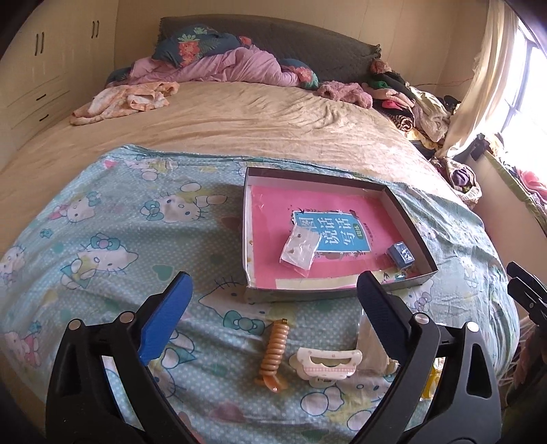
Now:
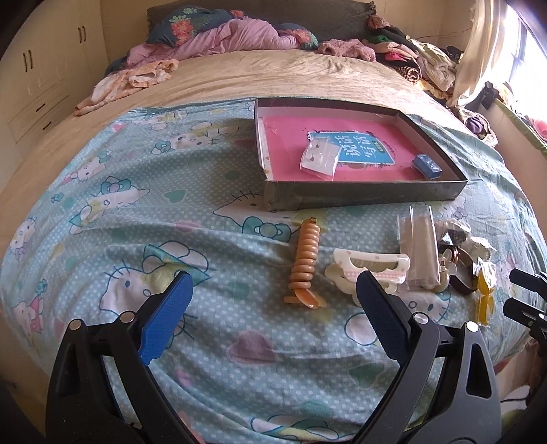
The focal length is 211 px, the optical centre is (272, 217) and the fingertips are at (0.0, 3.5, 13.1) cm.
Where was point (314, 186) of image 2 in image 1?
[289, 292]
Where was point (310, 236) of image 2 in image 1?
[280, 336]
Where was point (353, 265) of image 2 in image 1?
[312, 362]
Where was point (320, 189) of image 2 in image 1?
[294, 293]
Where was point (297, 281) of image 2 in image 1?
[265, 370]
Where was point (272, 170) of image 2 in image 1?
[253, 259]
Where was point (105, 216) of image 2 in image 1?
[97, 279]
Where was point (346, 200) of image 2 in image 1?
[316, 299]
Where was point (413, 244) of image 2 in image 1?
[368, 341]
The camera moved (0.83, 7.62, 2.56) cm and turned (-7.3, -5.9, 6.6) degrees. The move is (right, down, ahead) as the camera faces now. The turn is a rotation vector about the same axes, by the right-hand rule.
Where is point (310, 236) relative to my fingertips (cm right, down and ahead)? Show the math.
Same point in image 1: (280, 336)
Lens distortion: too large to triangulate
Depth by eye ≈ 17.4 cm
Right of the camera = (x - centre x) * depth / focal length = (310 - 272) * 17.4 / 211 = 3.1 cm
Down from the camera = (y - centre y) * depth / focal length = (236 - 217) * 17.4 / 211 = 1.6 cm
From the fingertips = (right, down, depth) - fingertips = (3.1, 1.6, 17.4) - (0.0, 3.5, 13.1) = (3.1, -1.9, 4.3) cm
Is that point where the fingertips would close? no
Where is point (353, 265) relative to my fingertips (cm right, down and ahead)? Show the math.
Same point in image 1: (312, 362)
Lens distortion: too large to triangulate
Depth by eye ≈ 15.4 cm
Right of the camera ≈ 6.3 cm
Down from the camera ≈ 3.8 cm
From the fingertips = (right, down, depth) - fingertips = (6.3, 3.8, 15.4) - (0.0, 3.5, 13.1) = (6.3, 0.3, 2.3) cm
Is that point where the fingertips would close? no
